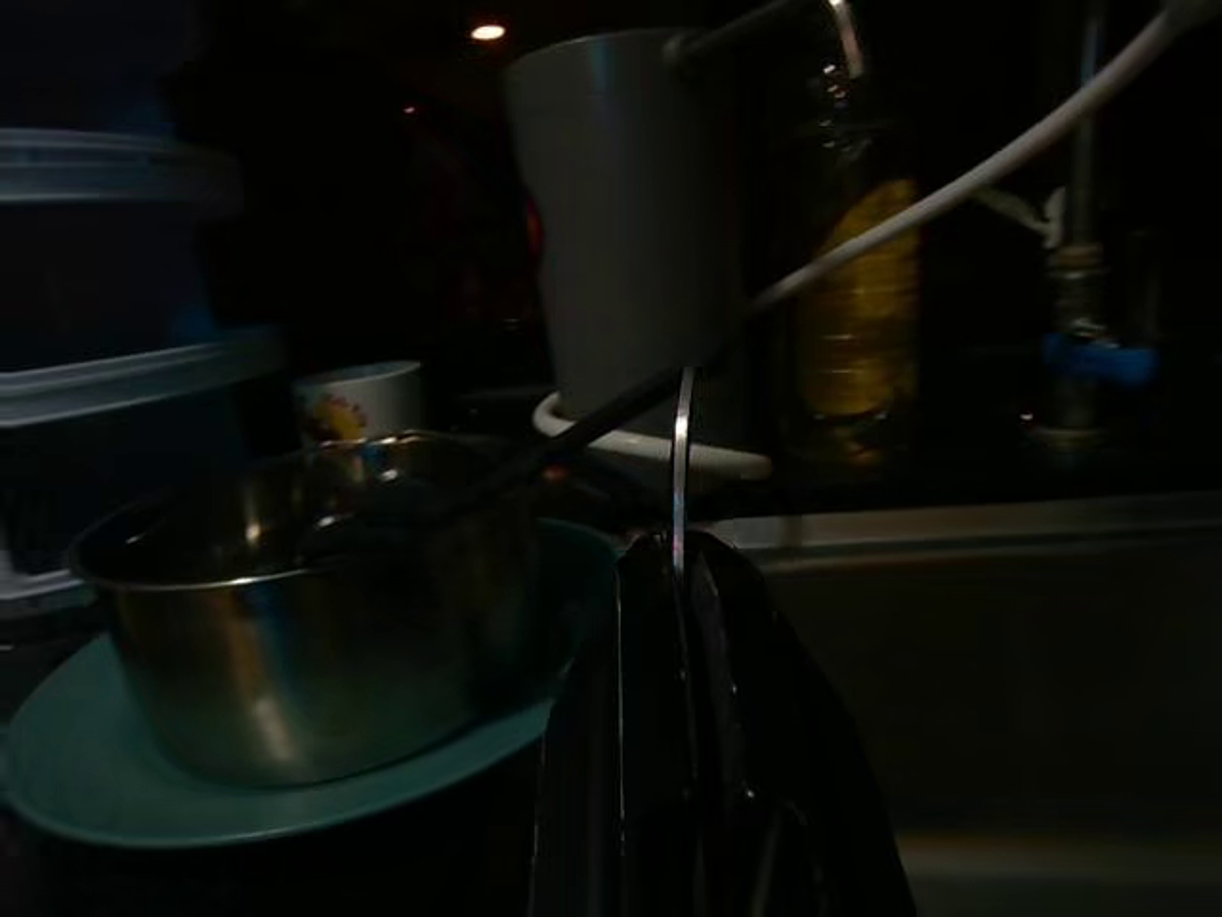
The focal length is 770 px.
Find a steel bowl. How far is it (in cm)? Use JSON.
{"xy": [281, 669], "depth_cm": 21.0}
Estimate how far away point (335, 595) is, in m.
0.21
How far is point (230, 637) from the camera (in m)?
0.21
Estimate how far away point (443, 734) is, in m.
0.23
